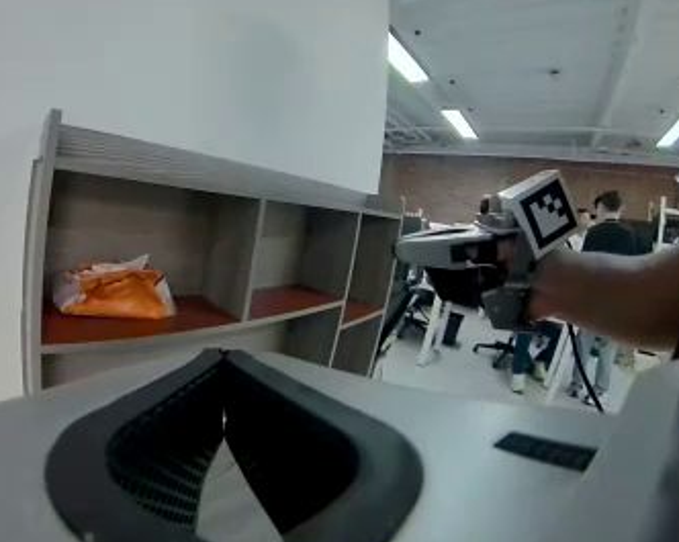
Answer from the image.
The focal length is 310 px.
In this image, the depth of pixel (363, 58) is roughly 84 cm.
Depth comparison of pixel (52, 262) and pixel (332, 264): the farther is pixel (332, 264).
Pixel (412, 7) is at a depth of 203 cm.
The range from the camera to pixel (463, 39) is 246 cm.
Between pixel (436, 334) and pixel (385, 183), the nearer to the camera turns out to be pixel (436, 334).
